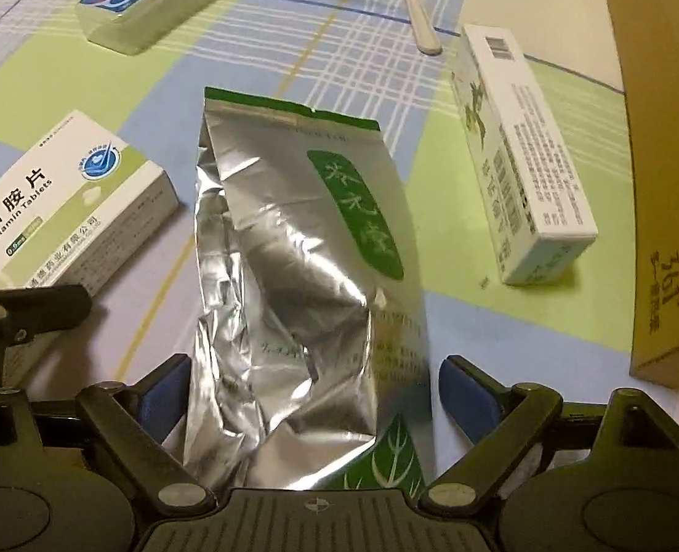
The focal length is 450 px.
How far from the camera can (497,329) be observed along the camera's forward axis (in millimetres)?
171

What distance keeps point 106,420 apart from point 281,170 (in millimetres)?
93

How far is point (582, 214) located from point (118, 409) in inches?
6.11

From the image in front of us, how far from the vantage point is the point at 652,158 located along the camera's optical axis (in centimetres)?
18.4

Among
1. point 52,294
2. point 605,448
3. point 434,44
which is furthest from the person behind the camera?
point 434,44

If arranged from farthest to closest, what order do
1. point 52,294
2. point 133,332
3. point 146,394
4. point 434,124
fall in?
point 434,124
point 133,332
point 52,294
point 146,394

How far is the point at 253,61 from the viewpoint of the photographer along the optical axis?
0.761ft

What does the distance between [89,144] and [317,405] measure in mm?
147

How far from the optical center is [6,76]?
0.231 m

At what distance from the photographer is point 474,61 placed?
0.190 metres

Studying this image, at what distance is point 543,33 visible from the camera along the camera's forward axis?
0.254 metres

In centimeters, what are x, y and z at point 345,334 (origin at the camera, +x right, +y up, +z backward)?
(0.2, -1.4, -11.3)

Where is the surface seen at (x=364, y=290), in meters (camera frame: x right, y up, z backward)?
(0.006, -0.004, -0.116)

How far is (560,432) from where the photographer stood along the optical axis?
0.275ft

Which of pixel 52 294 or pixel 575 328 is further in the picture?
pixel 575 328

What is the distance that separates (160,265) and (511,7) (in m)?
0.278

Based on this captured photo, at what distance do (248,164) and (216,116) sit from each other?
2.9 centimetres

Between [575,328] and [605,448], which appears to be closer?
[605,448]

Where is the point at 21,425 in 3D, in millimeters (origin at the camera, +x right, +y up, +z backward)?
(-56, -28, -65)

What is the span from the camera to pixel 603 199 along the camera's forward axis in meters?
0.200

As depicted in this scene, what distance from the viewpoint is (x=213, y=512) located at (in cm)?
5.6

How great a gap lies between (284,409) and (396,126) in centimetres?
15.2
